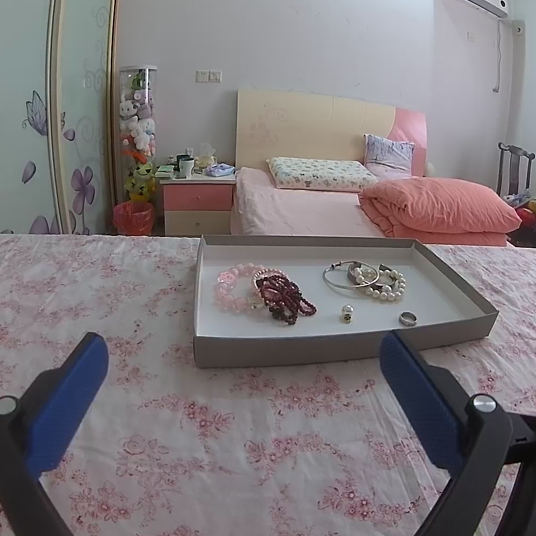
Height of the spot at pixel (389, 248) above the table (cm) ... 2
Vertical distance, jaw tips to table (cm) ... 12
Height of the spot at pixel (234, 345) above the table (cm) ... 3
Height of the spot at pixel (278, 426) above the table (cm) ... 0
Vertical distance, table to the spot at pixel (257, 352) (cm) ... 2
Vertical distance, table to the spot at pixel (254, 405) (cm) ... 0
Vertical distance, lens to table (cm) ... 21
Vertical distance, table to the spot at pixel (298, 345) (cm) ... 3
